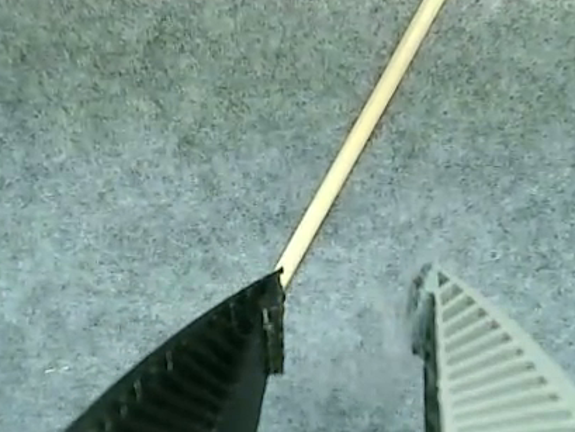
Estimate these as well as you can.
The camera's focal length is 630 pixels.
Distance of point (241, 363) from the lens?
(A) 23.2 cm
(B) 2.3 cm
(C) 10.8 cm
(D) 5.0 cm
(C) 10.8 cm
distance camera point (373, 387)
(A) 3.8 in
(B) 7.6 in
(B) 7.6 in
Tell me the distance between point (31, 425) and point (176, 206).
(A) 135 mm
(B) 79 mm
(B) 79 mm
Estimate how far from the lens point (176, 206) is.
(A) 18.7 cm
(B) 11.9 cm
(A) 18.7 cm
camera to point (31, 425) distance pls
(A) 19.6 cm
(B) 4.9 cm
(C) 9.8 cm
(A) 19.6 cm
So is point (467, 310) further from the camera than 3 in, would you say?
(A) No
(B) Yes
(B) Yes
